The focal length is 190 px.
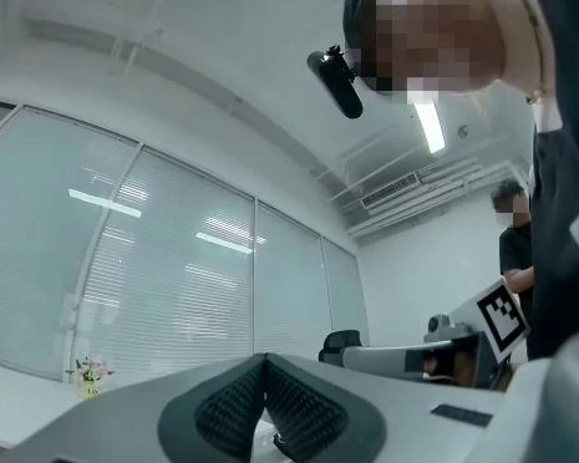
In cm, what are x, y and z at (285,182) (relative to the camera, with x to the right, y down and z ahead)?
(-3.9, -60.4, 229.9)

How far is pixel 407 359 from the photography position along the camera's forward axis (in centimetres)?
13.4

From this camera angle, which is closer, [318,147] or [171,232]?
[171,232]

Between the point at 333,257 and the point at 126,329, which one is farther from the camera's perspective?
the point at 333,257

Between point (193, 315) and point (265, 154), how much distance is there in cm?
196.1

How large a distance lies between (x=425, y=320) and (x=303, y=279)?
1.876m

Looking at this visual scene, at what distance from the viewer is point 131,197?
36.26 inches

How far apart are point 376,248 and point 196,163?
2.827m

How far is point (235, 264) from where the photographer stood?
1292 mm

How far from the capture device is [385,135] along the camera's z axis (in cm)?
233.3

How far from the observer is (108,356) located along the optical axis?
507 mm

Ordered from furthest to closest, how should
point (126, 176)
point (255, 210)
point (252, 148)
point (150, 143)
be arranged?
point (252, 148), point (255, 210), point (150, 143), point (126, 176)

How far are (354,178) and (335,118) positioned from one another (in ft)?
3.379

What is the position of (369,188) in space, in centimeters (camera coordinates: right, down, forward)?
(134.1, -73.8, 311.9)

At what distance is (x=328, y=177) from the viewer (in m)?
3.006

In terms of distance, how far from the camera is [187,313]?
2.941 feet

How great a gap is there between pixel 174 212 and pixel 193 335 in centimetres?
80.1

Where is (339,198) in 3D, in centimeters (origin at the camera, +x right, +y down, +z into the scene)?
(87.3, -58.5, 331.1)

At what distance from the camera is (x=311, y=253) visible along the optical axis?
2077mm

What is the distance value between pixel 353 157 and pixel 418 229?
149.4 centimetres

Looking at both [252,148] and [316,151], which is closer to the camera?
[252,148]

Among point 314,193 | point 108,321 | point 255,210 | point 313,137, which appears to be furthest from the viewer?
point 314,193

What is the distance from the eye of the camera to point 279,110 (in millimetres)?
2014
